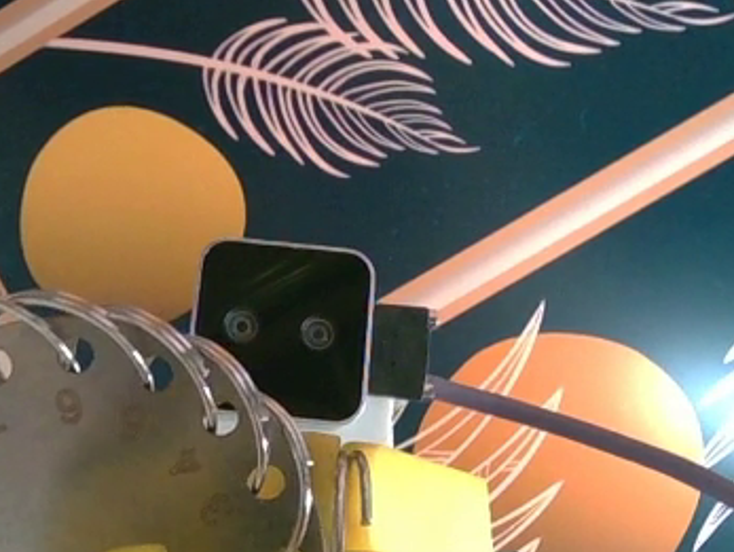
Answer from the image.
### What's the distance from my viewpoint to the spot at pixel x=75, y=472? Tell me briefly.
Close to 0.10 m.

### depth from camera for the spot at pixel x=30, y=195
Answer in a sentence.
I'd estimate 0.64 m.

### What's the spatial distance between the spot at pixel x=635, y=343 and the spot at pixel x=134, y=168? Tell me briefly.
roughly 0.42 m

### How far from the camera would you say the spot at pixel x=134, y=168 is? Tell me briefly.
Depth: 0.65 m.

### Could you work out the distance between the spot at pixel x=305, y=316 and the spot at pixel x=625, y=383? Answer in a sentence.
It's about 0.55 m.

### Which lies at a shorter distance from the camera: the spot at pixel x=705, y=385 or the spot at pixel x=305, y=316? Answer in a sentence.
That's the spot at pixel x=305, y=316.

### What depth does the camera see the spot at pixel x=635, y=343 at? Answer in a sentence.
It's roughly 0.70 m from the lens.

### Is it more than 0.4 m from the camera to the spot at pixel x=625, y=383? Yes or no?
yes

